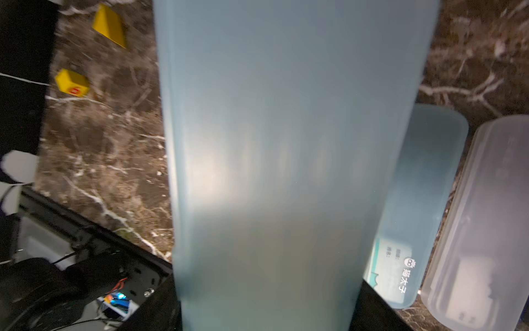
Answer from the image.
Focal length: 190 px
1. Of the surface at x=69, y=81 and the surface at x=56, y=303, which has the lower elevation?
surface at x=69, y=81
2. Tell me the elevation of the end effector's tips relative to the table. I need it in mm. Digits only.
170
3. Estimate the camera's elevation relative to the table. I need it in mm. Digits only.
261
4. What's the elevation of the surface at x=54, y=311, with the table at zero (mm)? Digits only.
115
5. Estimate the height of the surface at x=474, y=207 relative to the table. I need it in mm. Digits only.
16
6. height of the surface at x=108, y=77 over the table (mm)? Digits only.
0
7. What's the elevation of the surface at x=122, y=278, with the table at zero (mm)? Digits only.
16
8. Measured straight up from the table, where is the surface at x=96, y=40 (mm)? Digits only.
0
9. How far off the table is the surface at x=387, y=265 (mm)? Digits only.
16
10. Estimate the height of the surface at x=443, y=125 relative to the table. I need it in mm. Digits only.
16
